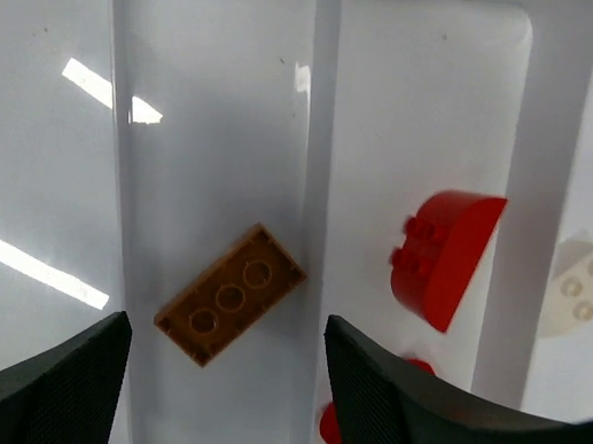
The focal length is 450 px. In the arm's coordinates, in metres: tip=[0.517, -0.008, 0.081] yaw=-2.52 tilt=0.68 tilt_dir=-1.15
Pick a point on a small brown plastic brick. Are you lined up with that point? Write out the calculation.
Small brown plastic brick: at (229, 295)
Going straight down, the gripper lands at: (214, 286)
Error right in the picture ≈ 0.007 m
Error up in the picture ≈ -0.004 m
Picture right, in the arm's axes = (cos(yaw), sin(yaw)) = (cos(-2.52), sin(-2.52)) = (-0.813, -0.582)
Picture up, in the arm's axes = (-sin(yaw), cos(yaw)) = (0.582, -0.813)
Move = error right × picture right + error up × picture up = 0.007 × (-0.813, -0.582) + (-0.004) × (0.582, -0.813) = (-0.008, -0.001) m
Target = tip + move = (0.517, -0.008) + (-0.008, -0.001) = (0.509, -0.009) m
Distance to move = √((-0.008)² + (-0.001)²) = 0.008 m
Lined up (within 0.02 m)? 0.008 < 0.02, so yes
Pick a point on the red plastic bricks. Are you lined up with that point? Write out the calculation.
Red plastic bricks: at (441, 254)
Going straight down, the gripper lands at: (214, 286)
Error right in the picture ≈ 0.093 m
Error up in the picture ≈ 0.015 m
Picture right, in the arm's axes = (cos(yaw), sin(yaw)) = (cos(-2.52), sin(-2.52)) = (-0.813, -0.582)
Picture up, in the arm's axes = (-sin(yaw), cos(yaw)) = (0.582, -0.813)
Move = error right × picture right + error up × picture up = 0.093 × (-0.813, -0.582) + 0.015 × (0.582, -0.813) = (-0.067, -0.066) m
Target = tip + move = (0.517, -0.008) + (-0.067, -0.066) = (0.450, -0.074) m
Distance to move = √((-0.067)² + (-0.066)²) = 0.094 m
Lined up (within 0.02 m)? 0.094 ≥ 0.02, so no
